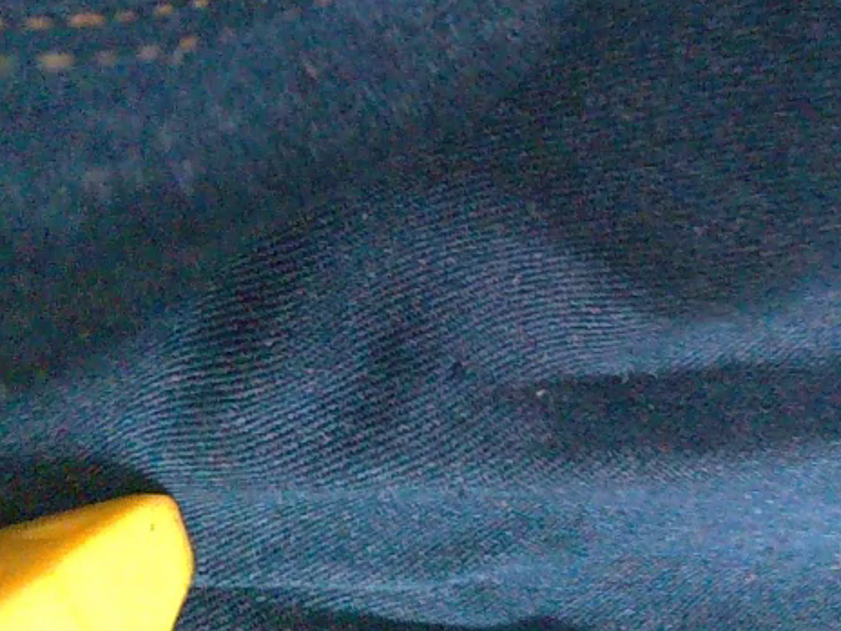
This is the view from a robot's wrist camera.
In the image from the wrist camera, what shift lines the gripper up on the denim (cm)?
right 0.1, up 3.6
In the direction the fingers point, how far is the denim ahead of the jaws (cm)? Digits only.
1.9
